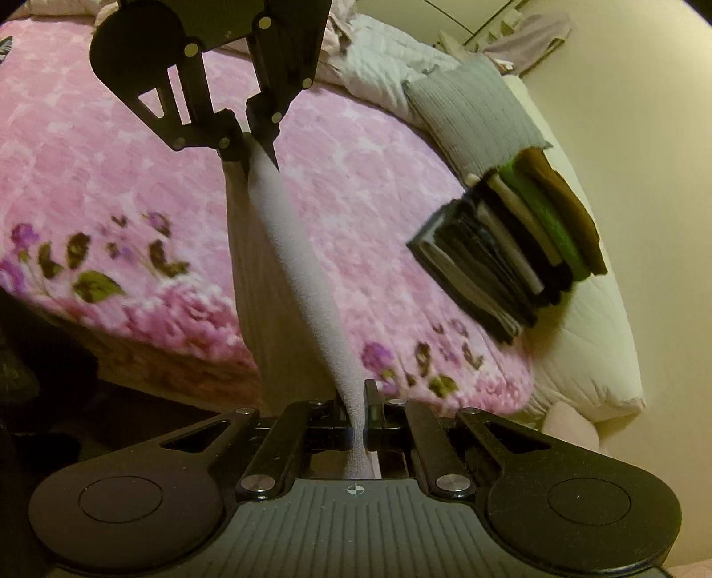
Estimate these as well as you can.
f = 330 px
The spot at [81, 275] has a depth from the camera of 37.4 cm.
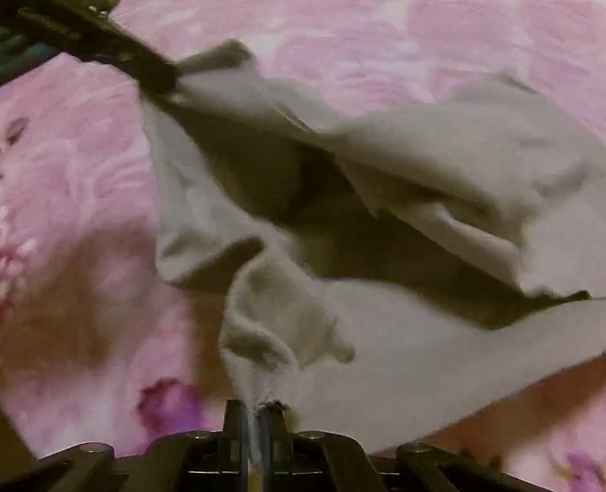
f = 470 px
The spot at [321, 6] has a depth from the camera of 46.2 cm.
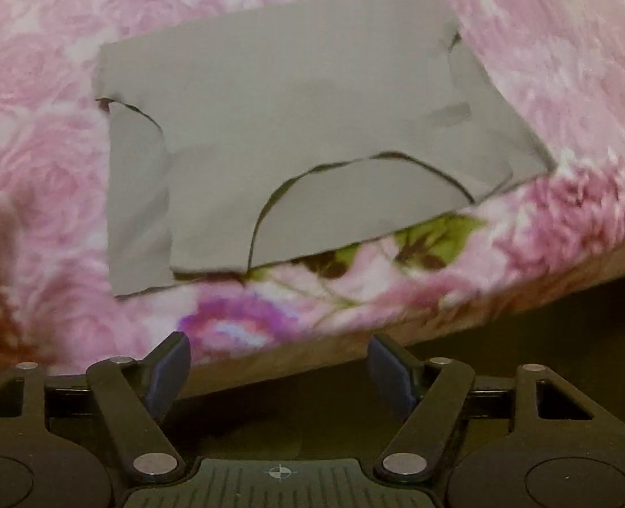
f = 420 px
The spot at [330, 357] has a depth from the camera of 34.5 cm.
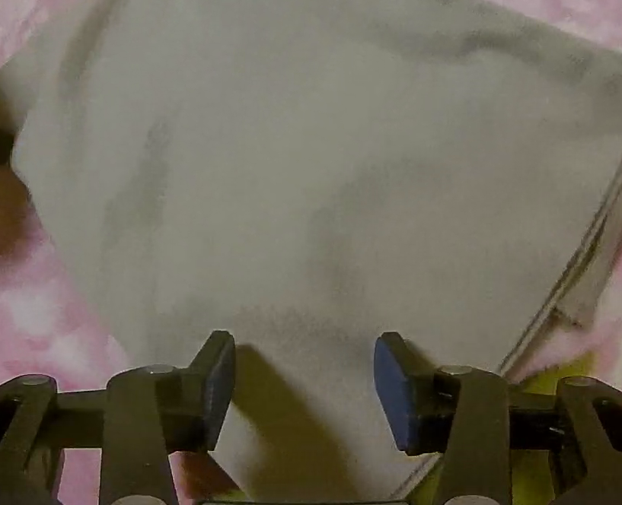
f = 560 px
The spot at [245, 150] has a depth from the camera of 21.9 cm.
